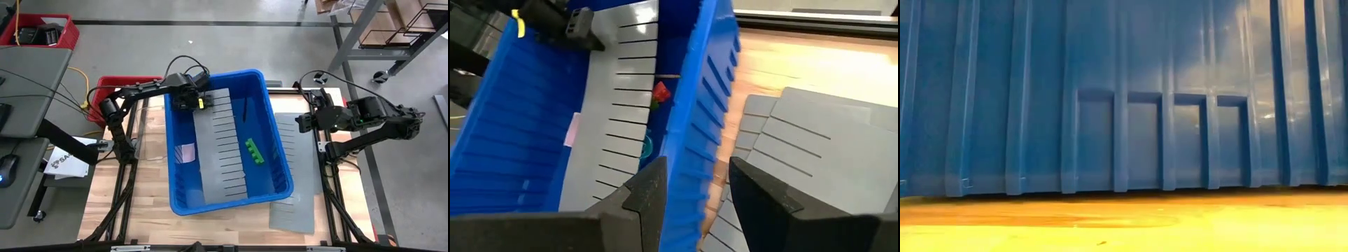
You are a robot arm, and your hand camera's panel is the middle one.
If I wanted my jaws lined up with the small red block at [661, 91], how far would I slide sideways? Should be 42 mm left.
Estimate how much forward motion is left before the fingertips draw even with the small red block at [661, 91]. About 330 mm, forward only.
